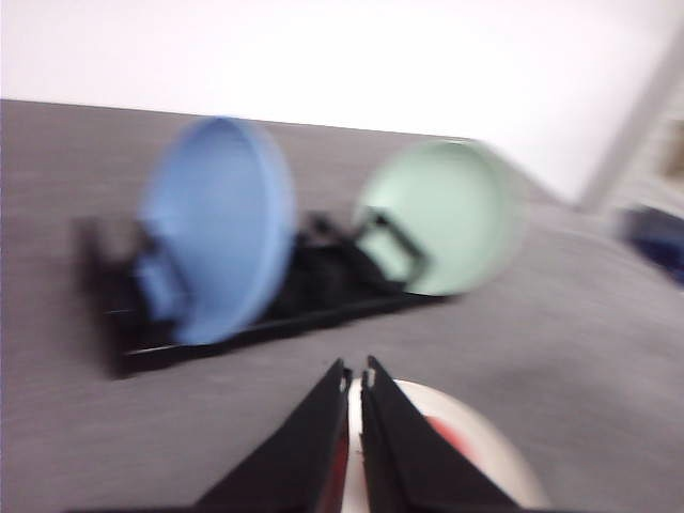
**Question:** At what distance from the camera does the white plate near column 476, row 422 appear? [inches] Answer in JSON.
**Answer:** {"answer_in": 18}

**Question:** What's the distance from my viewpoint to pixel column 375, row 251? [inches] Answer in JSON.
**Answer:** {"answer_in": 25}

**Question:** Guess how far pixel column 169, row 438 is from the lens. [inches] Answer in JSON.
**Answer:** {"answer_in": 15}

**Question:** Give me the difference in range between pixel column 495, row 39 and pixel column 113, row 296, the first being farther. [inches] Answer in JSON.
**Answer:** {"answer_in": 27}

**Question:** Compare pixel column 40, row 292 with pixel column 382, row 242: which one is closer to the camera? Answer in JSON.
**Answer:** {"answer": "pixel column 40, row 292"}

